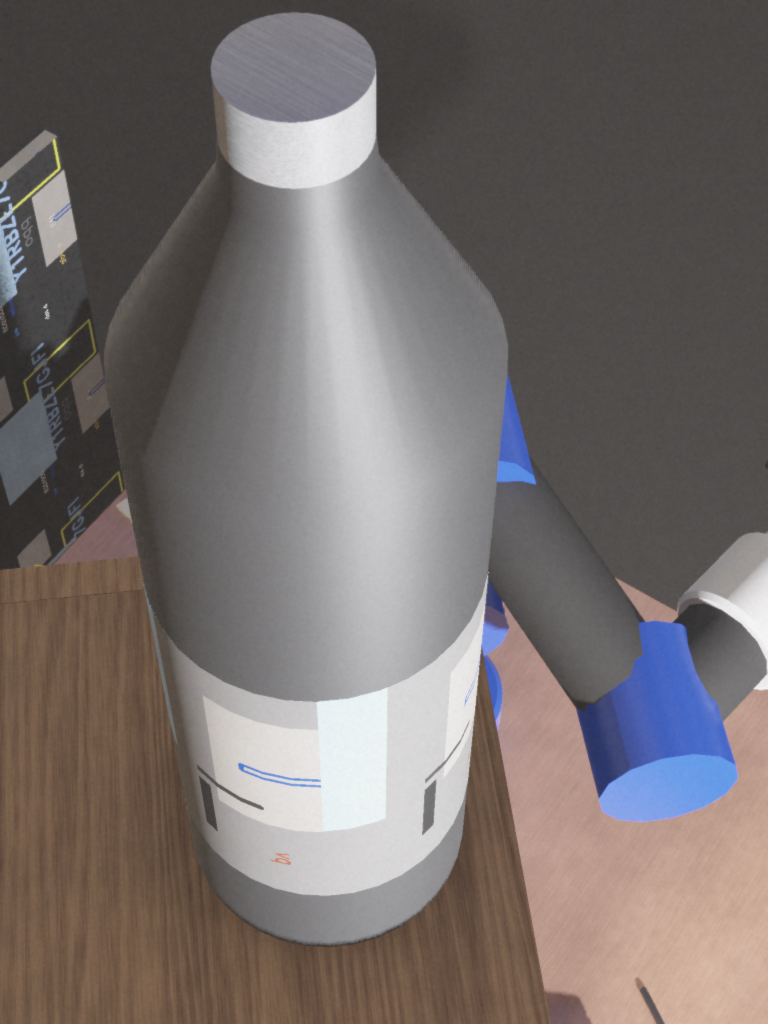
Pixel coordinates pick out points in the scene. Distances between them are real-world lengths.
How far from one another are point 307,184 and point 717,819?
99.6 centimetres

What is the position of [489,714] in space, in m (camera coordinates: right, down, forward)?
(0.036, 0.068, 0.596)

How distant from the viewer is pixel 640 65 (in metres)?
2.986

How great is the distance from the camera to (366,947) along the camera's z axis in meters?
0.549

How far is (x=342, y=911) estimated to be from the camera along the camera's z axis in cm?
52.7

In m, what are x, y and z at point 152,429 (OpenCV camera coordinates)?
(-0.048, -0.017, 0.364)

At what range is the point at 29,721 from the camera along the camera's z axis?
0.594m

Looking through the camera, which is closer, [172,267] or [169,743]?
[172,267]

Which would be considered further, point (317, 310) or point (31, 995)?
point (31, 995)

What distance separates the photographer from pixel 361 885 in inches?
20.23

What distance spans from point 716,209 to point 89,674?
233.4 cm

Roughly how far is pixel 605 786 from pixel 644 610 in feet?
1.315

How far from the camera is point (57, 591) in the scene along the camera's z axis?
62.3 cm

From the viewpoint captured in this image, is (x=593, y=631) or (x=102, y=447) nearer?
(x=593, y=631)

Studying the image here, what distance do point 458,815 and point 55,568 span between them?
0.183 m

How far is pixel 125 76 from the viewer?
2962 mm

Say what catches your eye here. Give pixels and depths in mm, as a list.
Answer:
- bottle (312,496): 357 mm

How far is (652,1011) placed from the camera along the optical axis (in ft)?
3.815
